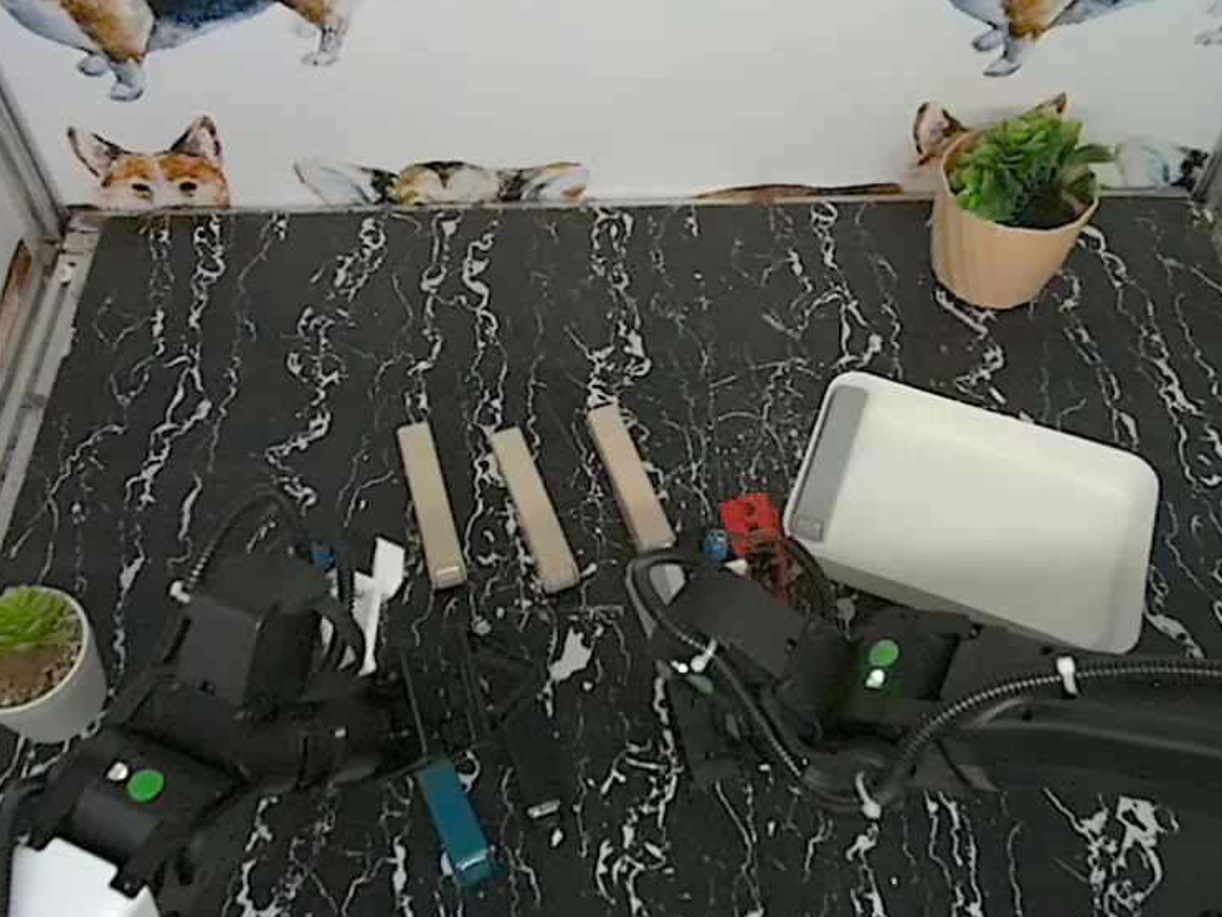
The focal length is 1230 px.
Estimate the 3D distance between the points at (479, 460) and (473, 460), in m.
0.006
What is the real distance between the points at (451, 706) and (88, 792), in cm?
19.8
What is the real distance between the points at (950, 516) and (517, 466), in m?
0.362
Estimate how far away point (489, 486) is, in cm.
103.8
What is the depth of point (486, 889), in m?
0.829
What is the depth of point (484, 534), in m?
1.003
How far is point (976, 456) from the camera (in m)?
1.028
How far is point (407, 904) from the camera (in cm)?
82.4
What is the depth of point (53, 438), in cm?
107.0
